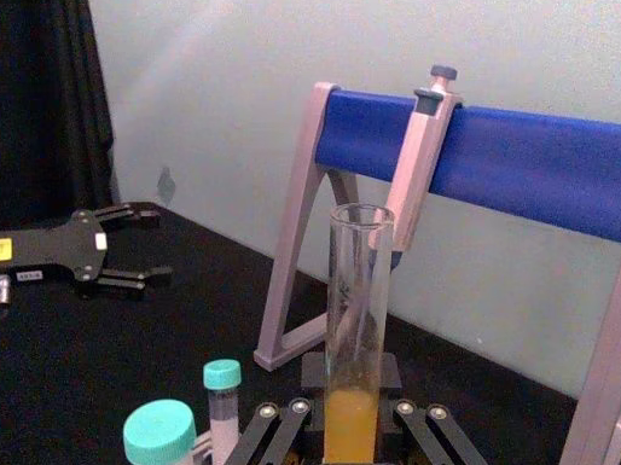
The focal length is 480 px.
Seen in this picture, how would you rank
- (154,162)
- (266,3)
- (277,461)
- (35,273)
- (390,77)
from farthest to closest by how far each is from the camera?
(154,162), (266,3), (390,77), (35,273), (277,461)

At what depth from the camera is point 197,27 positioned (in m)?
0.707

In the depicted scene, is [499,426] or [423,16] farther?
[423,16]

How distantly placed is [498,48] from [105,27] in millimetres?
776

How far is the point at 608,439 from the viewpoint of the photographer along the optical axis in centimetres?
27.4

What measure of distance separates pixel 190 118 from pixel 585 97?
23.39 inches

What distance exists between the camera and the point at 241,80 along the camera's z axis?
0.671 m

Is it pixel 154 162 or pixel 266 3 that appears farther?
pixel 154 162

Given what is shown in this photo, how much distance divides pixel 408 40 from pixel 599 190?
0.269 metres

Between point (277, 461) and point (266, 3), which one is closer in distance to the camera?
point (277, 461)

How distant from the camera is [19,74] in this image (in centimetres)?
89.6

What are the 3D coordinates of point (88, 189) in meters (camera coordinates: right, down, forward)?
(-0.468, -0.093, 1.016)

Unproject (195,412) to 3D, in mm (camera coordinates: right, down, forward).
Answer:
(-100, 157, 422)

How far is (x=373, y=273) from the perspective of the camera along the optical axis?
0.395ft

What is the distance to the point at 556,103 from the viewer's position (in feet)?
1.275

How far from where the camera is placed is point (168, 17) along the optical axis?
2.466ft

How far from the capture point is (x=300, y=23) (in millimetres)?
567

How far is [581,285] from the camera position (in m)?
0.413

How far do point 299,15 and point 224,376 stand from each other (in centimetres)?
44.9

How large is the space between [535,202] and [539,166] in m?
0.023

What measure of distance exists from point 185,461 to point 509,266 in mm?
342

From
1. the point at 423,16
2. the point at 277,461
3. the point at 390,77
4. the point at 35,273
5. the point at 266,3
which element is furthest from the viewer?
the point at 266,3

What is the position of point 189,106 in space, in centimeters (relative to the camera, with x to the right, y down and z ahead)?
(-19.8, -20.6, 77.8)
